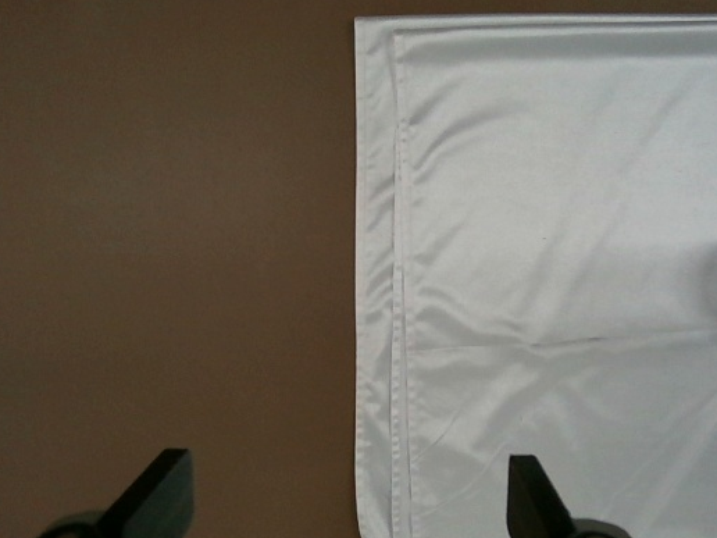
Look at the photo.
Please determine how far apart the surface at x=689, y=455 and the surface at x=67, y=207 are. In centimeters, please. Format: JSON -> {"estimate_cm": 78.6}
The surface at x=61, y=171 is how far from the camera in centimeters? Format: JSON -> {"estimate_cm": 62.7}
How far does the surface at x=596, y=221 lie from the point of view of this shot in centimeters? Format: JSON -> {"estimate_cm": 59.9}
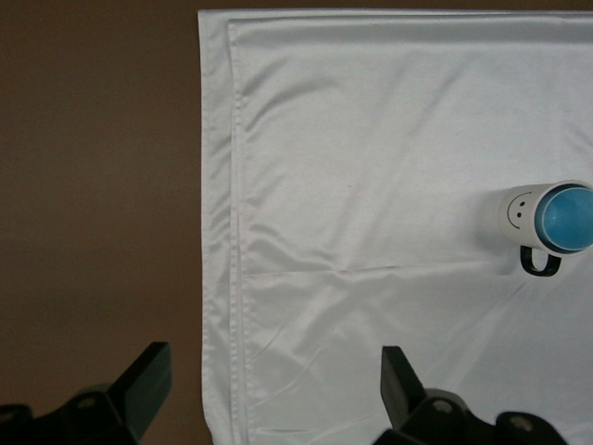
Please determine how far apart the surface at x=502, y=258 and the surface at x=429, y=358 are. In centimeters, please. Format: JSON -> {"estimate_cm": 18.4}
The surface at x=23, y=413 is how far from the camera in centimeters? Format: JSON -> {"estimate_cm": 10.1}
How far does the surface at x=429, y=358 lie from the point of view of this shot in centimeters? Format: JSON -> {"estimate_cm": 53.9}
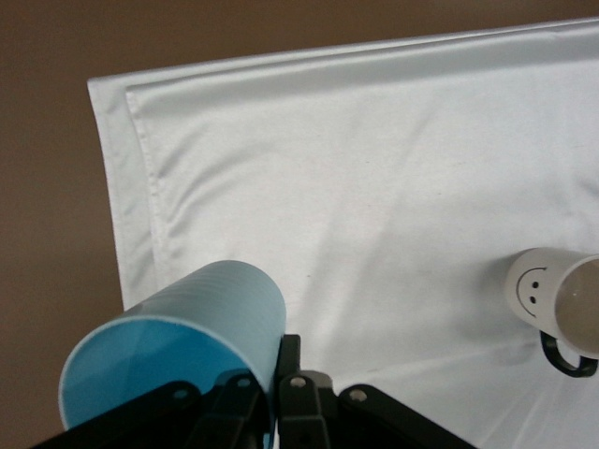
Please determine how far apart the surface at x=506, y=326 and the surface at x=70, y=57 are. In centimeters, please. Format: JSON -> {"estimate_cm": 57.2}
The surface at x=490, y=421 is how far from the camera in centimeters? Format: JSON -> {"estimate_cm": 41.4}
How far does the surface at x=70, y=57 lie from the point of view of this shot in centimeters? Format: JSON -> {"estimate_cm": 39.6}
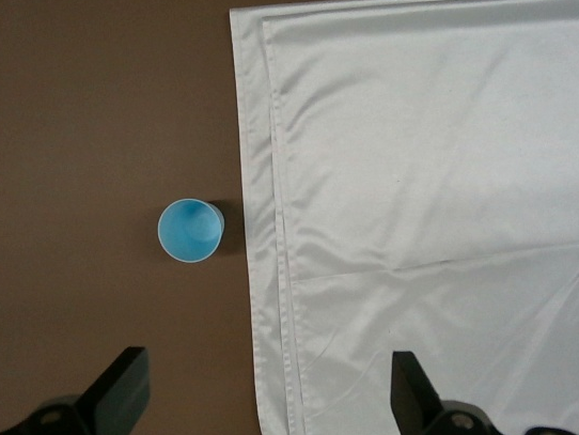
Please determine how far apart the surface at x=19, y=193 and the surface at x=74, y=18 are. In centimeters, please. Format: JSON -> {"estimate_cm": 24.9}
The surface at x=570, y=367 is how far from the camera in centimeters? Format: JSON -> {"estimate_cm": 59.2}
How far does the surface at x=9, y=319 lie from the point of view of this shot in centimeters? Format: JSON -> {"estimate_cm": 59.1}
